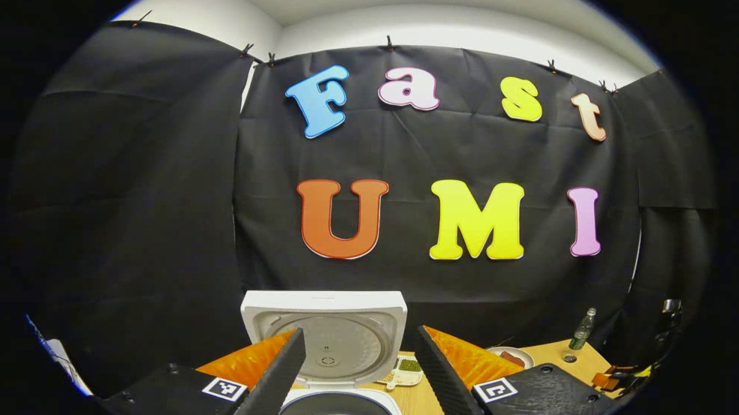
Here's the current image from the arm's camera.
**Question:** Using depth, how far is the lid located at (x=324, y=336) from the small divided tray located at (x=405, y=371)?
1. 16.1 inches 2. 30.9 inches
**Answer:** 1.

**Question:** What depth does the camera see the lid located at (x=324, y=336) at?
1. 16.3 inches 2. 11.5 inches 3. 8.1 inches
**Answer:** 2.

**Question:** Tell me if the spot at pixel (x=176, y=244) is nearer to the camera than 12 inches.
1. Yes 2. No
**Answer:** 2.

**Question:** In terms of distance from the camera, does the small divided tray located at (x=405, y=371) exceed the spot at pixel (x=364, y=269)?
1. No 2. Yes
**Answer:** 1.

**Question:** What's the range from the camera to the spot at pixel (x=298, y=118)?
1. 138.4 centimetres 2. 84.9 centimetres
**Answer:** 2.

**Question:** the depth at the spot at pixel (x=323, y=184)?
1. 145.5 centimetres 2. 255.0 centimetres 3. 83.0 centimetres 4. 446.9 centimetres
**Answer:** 3.

